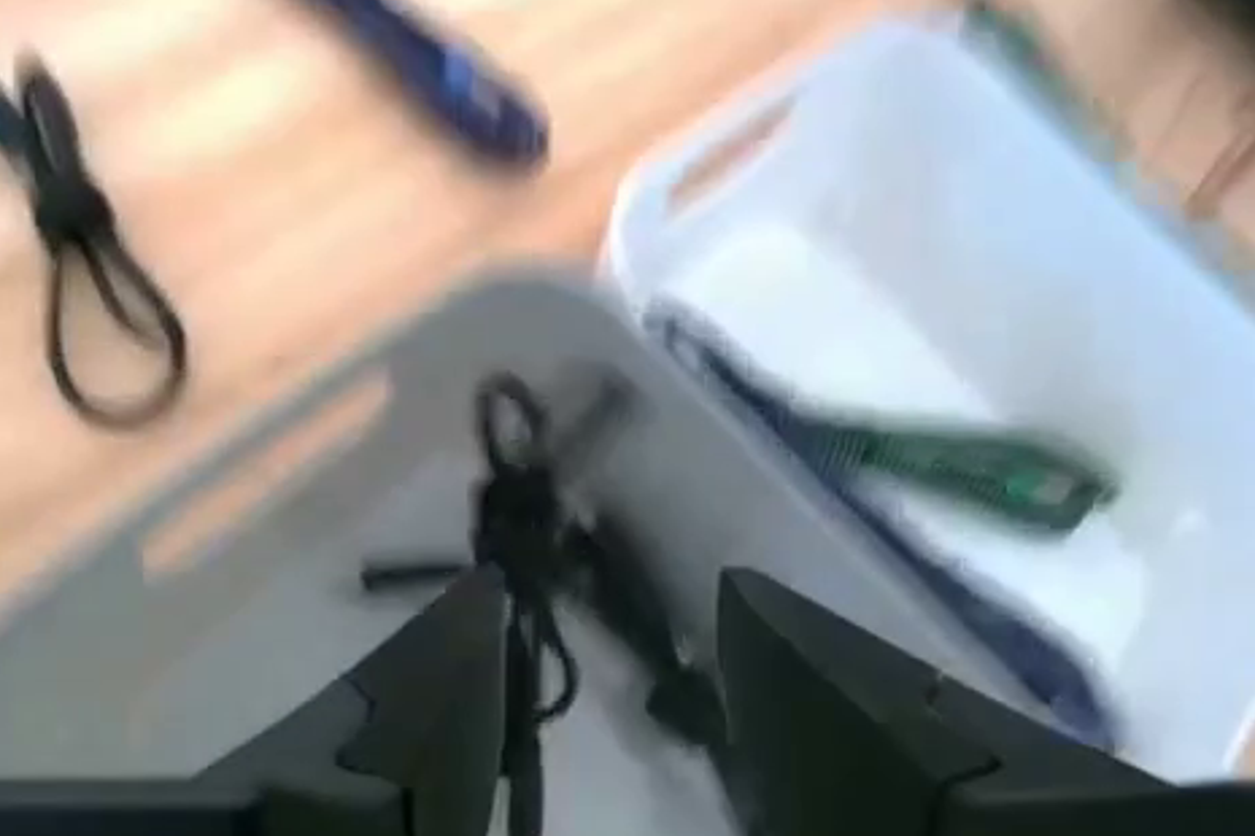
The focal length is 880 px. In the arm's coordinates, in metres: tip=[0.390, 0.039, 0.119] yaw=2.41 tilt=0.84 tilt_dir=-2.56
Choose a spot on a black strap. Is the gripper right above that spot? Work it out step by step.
Black strap: pixel (31, 125)
Going straight down, the gripper lands at: (448, 742)
Error right in the image ~ -0.125 m
Error up in the image ~ 0.153 m
Image right, in the arm's axes = (cos(yaw), sin(yaw)) = (cos(2.41), sin(2.41)) = (-0.744, 0.668)
Image up, in the arm's axes = (-sin(yaw), cos(yaw)) = (-0.668, -0.744)
Move = error right * image right + error up * image up = -0.125 * (-0.744, 0.668) + 0.153 * (-0.668, -0.744) = (-0.009, -0.197) m
New position = tip + move = (0.390, 0.039) + (-0.009, -0.197) = (0.381, -0.158) m
Distance to move = sqrt((-0.009)**2 + (-0.197)**2) = 0.197 m
Lined up (within 0.02 m)? 0.197 >= 0.02, so no
